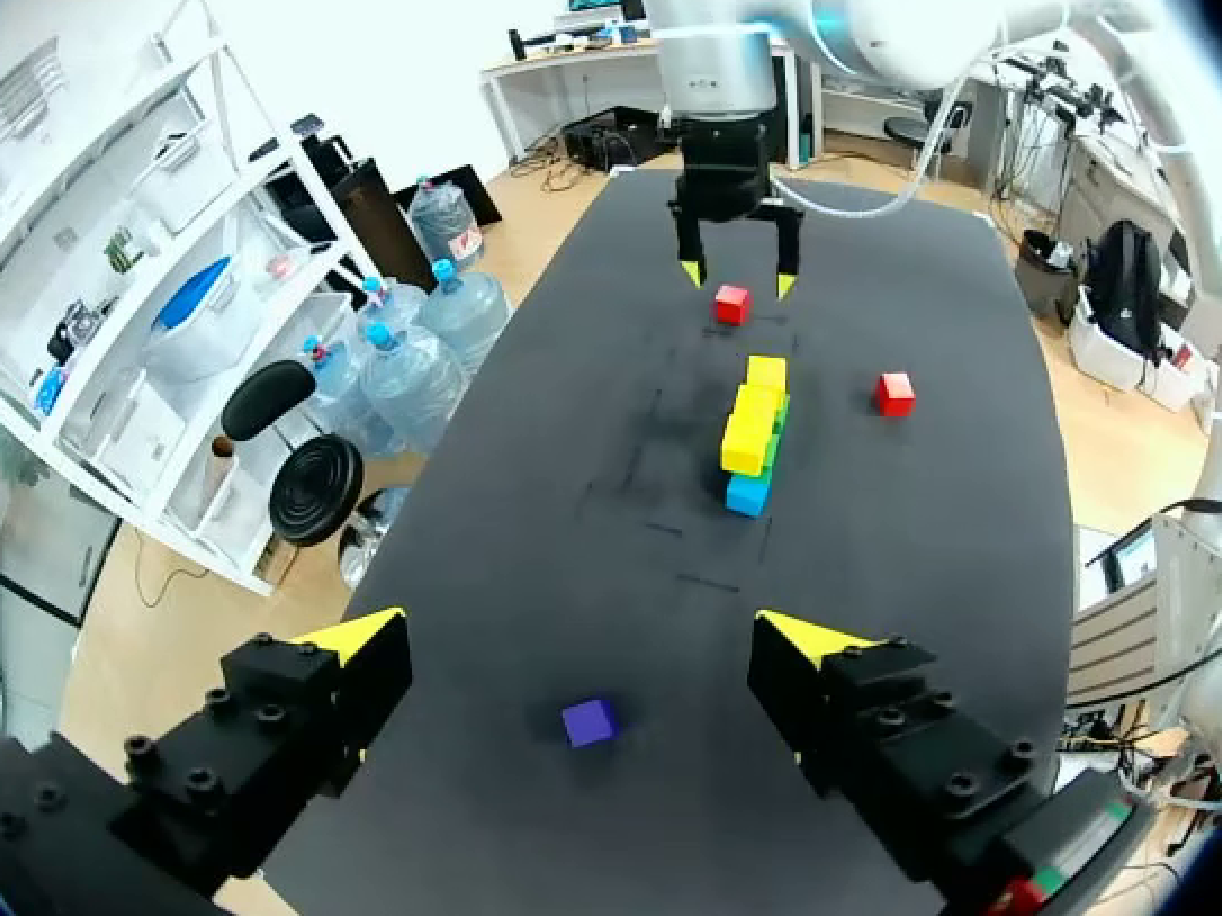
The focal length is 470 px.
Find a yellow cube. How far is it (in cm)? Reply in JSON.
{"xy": [743, 446], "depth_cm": 31.4}
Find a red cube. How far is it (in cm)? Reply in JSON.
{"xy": [732, 300], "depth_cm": 47.5}
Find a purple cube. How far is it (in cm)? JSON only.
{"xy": [588, 721], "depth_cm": 29.1}
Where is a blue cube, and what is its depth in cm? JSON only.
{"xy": [748, 491], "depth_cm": 35.5}
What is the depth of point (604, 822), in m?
0.267
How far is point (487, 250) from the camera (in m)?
2.059
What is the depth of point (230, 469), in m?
1.132
